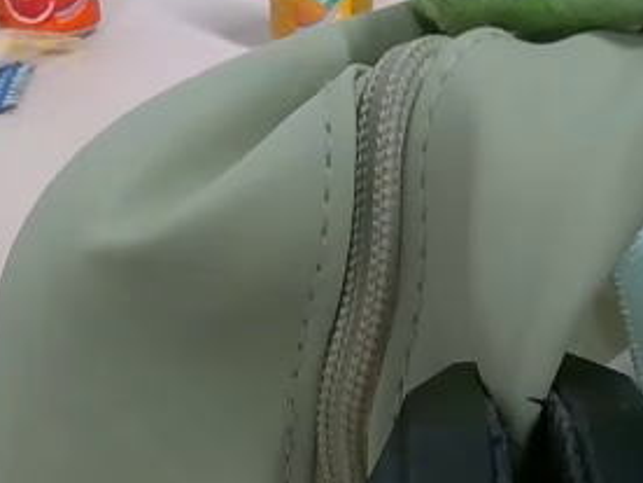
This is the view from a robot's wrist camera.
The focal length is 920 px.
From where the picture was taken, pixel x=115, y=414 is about 0.12 metres away.
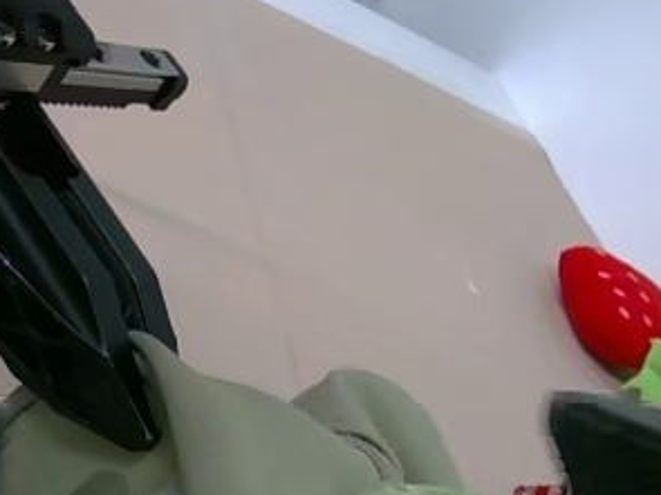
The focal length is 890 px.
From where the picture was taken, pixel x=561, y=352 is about 0.60 metres away.
